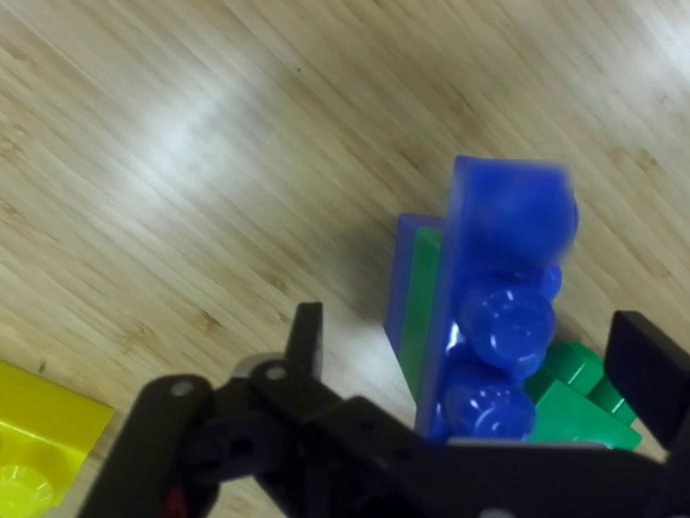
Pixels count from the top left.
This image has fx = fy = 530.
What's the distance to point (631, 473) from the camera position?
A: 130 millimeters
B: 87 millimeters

B

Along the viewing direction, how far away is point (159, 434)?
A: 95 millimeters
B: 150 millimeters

A

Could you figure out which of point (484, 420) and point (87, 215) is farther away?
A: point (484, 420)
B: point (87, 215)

B

